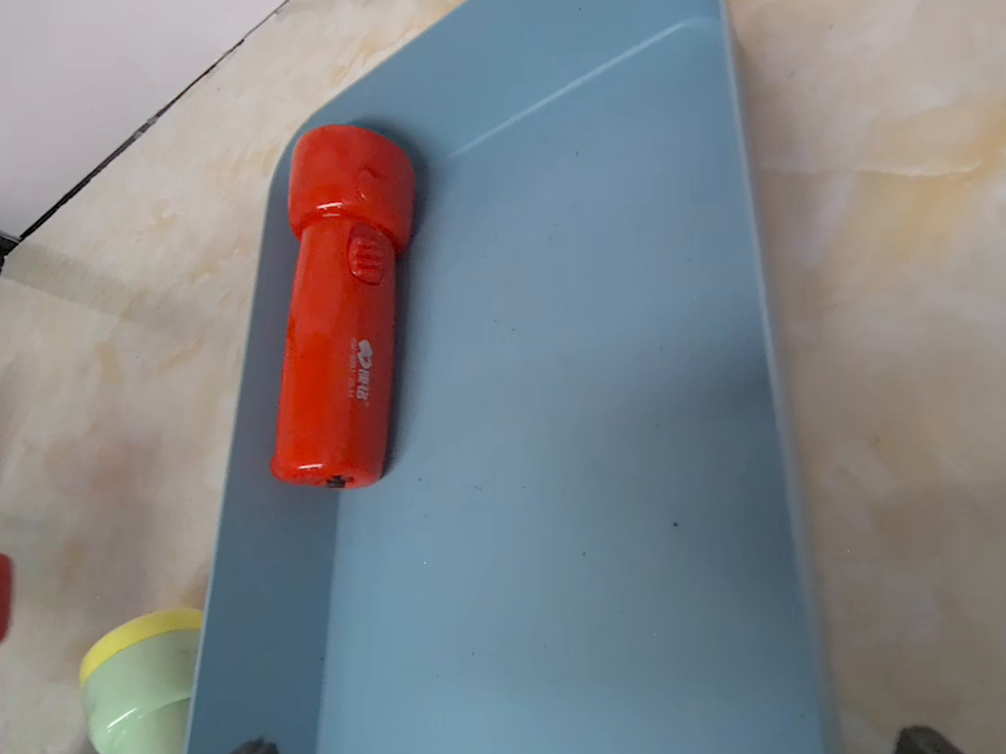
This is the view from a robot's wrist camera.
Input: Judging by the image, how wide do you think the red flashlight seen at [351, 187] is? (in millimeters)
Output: Around 34 millimeters across.
